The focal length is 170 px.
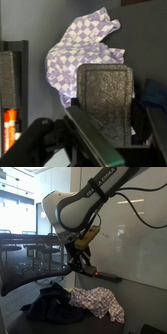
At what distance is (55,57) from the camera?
402 mm

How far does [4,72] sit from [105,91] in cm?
29.8

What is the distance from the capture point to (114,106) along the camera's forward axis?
161 millimetres

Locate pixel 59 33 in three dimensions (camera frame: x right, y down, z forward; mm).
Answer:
(-86, -177, 601)

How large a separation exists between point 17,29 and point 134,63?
30.9cm

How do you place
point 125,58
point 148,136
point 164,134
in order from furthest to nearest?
point 125,58
point 148,136
point 164,134

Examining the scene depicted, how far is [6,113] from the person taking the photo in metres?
0.40

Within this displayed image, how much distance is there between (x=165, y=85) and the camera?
1.244 ft

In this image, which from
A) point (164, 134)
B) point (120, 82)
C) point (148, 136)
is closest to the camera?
point (164, 134)

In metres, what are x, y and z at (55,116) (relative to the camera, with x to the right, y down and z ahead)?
(-0.105, 0.128, 0.642)

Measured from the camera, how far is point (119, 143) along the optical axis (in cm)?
16.2

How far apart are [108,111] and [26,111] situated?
0.29m

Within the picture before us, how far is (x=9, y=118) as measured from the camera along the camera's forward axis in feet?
1.31

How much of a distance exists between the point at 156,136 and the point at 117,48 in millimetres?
344

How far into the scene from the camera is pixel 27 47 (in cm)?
37.7

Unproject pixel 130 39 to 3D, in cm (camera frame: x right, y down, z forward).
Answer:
(10.9, -10.3, 40.6)

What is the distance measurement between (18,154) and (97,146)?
3.9 centimetres

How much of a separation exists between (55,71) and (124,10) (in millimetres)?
216

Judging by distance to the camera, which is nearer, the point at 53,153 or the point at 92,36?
the point at 53,153

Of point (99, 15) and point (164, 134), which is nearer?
point (164, 134)

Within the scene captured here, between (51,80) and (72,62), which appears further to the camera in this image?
(51,80)

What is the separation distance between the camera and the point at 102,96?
160 mm

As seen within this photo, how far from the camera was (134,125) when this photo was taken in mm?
158
